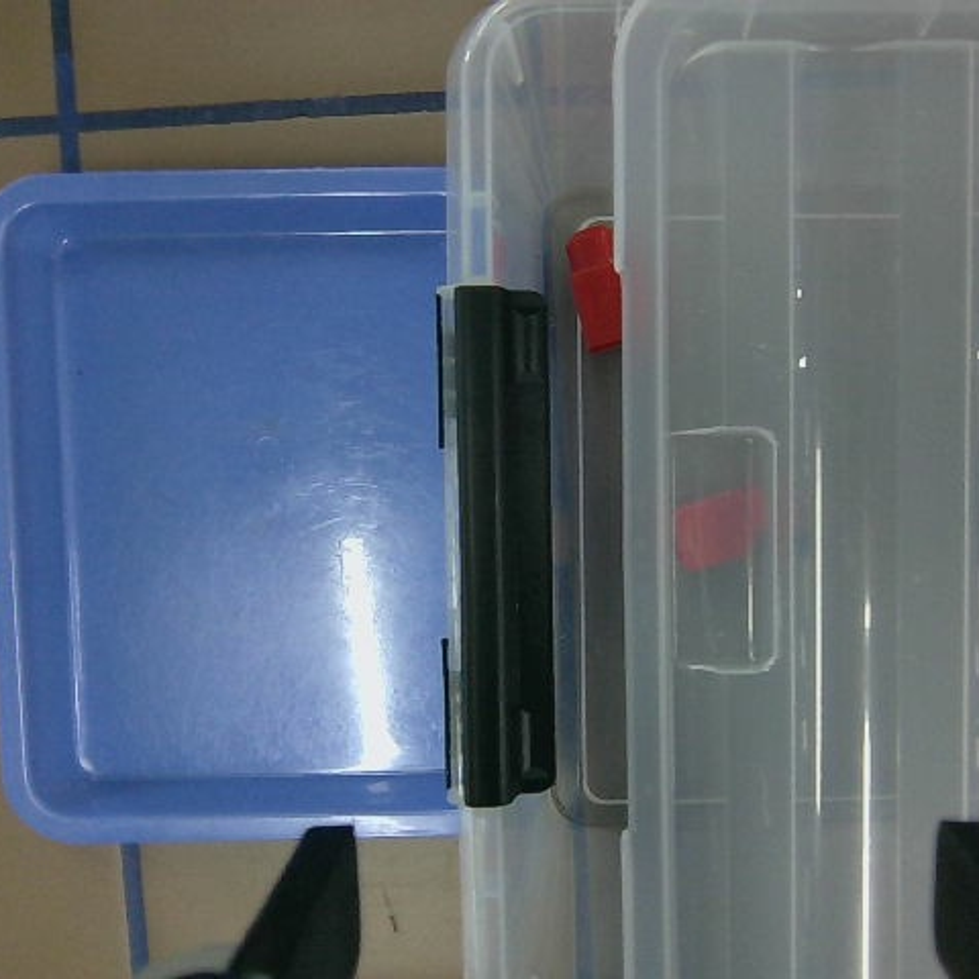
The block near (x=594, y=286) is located 33 cm from the end effector's fingertips.
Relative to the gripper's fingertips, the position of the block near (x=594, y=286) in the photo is higher.
